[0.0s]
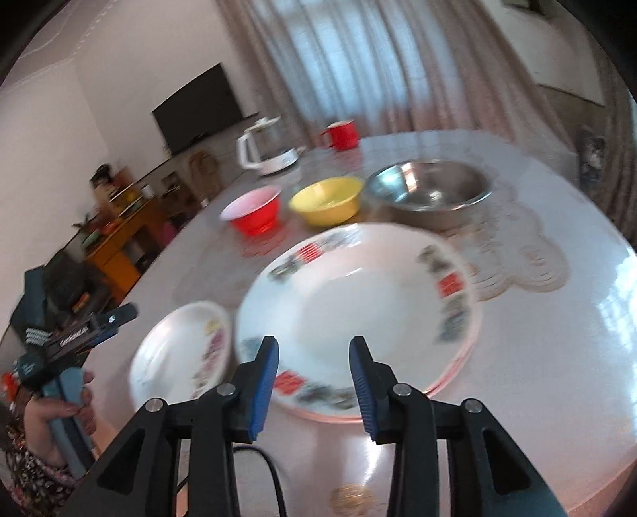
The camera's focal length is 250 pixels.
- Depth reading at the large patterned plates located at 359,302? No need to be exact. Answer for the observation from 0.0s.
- 23 cm.
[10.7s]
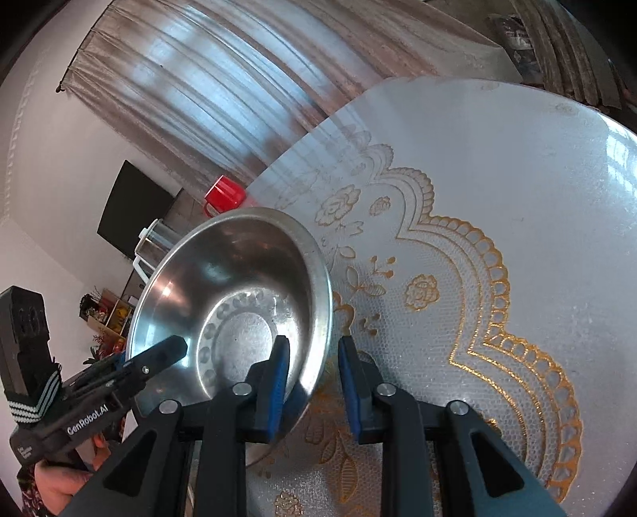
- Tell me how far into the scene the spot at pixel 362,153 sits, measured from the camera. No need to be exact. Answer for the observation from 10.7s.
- 27 cm.
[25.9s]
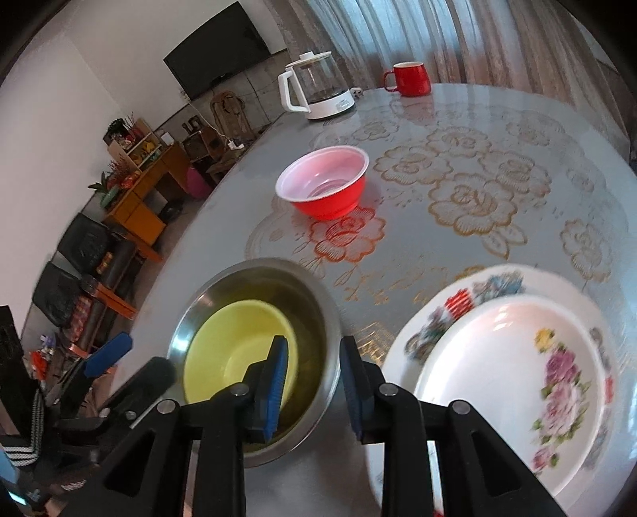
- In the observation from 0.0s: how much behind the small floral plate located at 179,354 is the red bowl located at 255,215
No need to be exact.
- 13 cm.
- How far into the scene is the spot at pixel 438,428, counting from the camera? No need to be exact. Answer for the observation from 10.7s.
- 6 cm.
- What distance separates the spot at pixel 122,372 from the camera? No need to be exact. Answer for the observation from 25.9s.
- 30 cm.
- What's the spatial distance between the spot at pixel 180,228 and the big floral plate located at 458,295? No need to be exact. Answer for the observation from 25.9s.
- 276 cm.
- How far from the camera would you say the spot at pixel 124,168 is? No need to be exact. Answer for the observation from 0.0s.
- 230 cm.
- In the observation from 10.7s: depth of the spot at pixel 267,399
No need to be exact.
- 7 cm.
